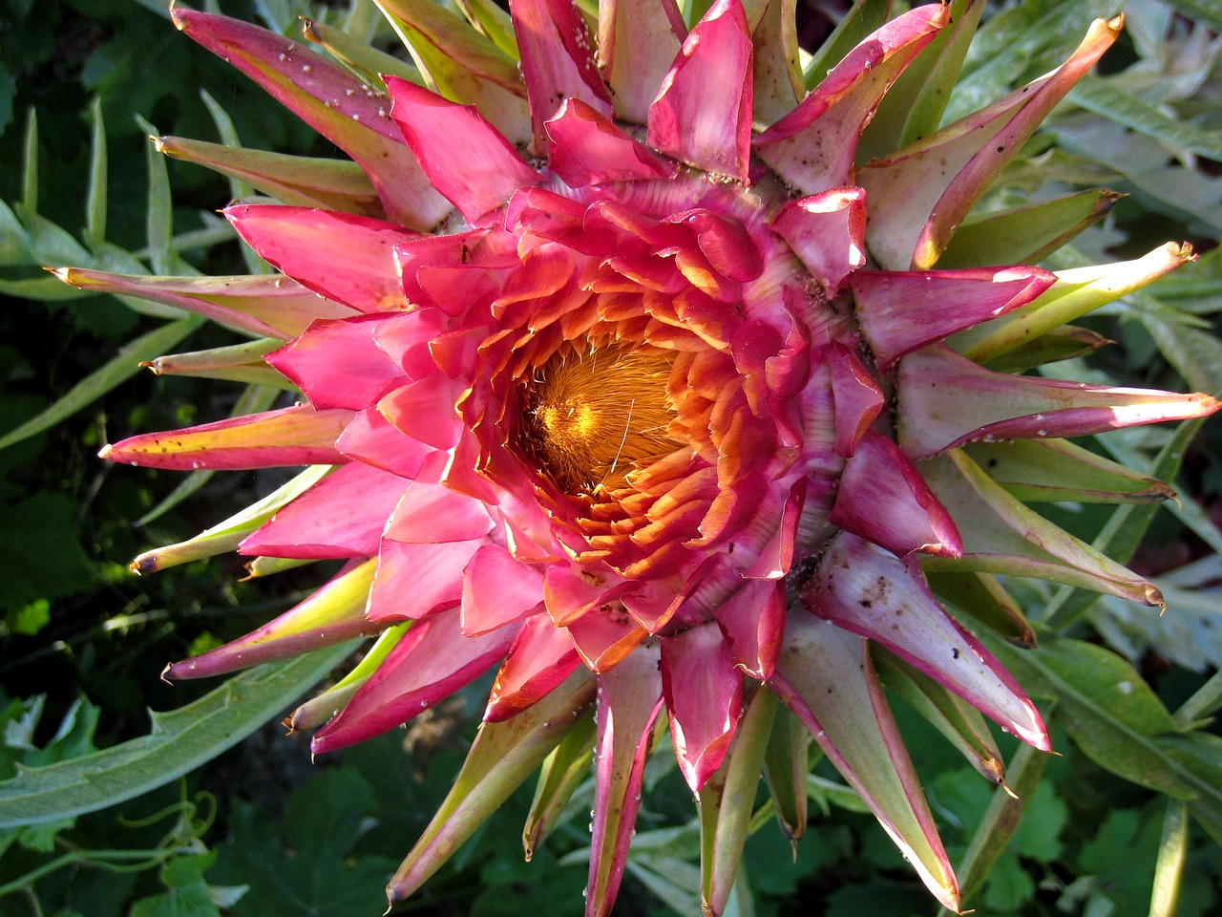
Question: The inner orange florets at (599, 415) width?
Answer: 1.9 cm

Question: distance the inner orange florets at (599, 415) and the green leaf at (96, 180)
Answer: 10.7 cm

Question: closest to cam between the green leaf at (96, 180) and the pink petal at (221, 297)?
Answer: The pink petal

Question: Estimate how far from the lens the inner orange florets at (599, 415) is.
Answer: 18.9 cm

